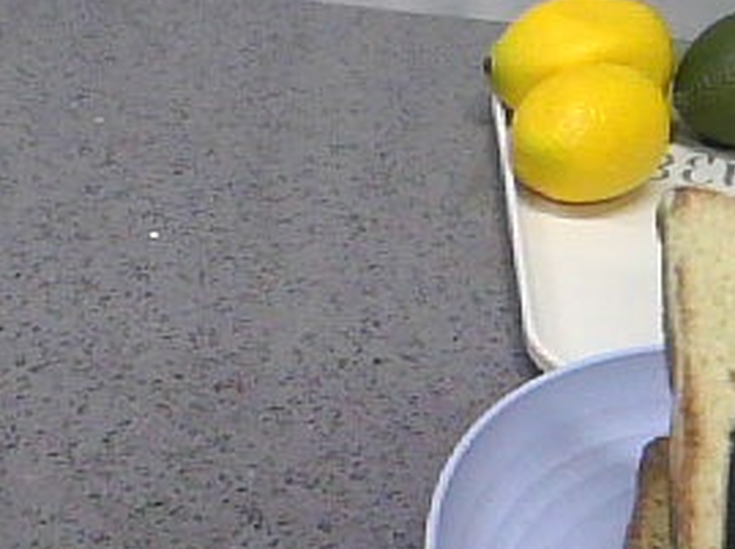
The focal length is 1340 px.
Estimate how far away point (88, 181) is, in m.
0.552
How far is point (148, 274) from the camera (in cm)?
49.3
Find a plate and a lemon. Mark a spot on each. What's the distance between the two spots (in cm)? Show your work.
Plate: pixel (531, 501), depth ≈ 38.5 cm
Lemon: pixel (591, 127), depth ≈ 53.8 cm
Difference across the image ≈ 12.8 cm
Depth difference = 53.8 - 38.5 = 15.3 cm
Distance = √(difference across the image² + depth difference²) = √(12.8² + 15.3²) = 19.9 cm
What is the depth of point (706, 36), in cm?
61.4
